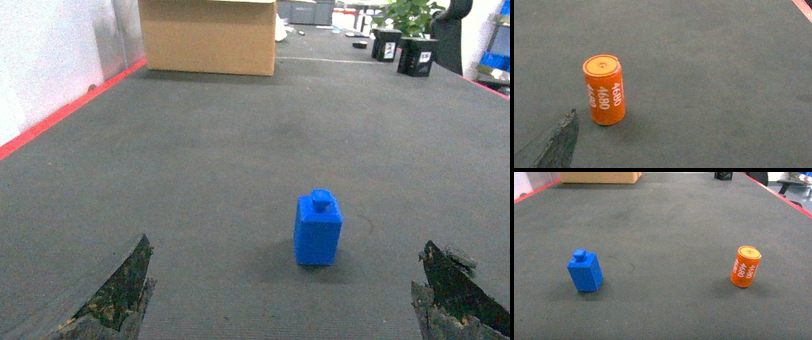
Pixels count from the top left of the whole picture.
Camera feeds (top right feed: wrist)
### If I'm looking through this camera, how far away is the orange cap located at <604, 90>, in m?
0.372 m

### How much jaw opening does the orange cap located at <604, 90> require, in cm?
4.2 cm

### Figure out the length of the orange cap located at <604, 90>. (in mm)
89 mm

